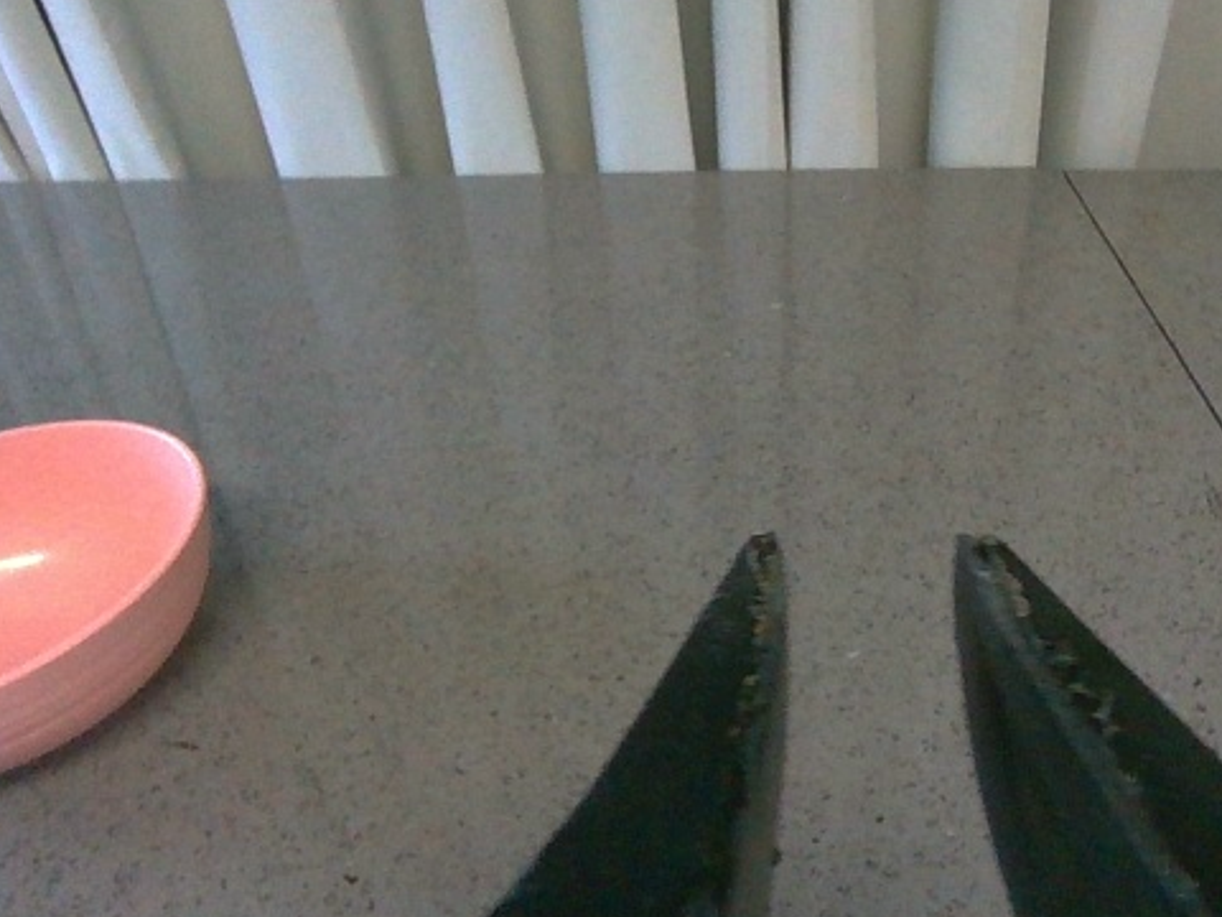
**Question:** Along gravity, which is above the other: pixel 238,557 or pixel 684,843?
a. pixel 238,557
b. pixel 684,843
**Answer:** b

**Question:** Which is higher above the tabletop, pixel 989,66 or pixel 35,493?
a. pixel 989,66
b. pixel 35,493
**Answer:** a

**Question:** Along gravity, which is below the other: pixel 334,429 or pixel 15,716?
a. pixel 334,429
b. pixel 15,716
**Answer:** a

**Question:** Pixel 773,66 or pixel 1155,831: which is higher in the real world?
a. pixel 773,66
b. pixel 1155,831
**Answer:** b

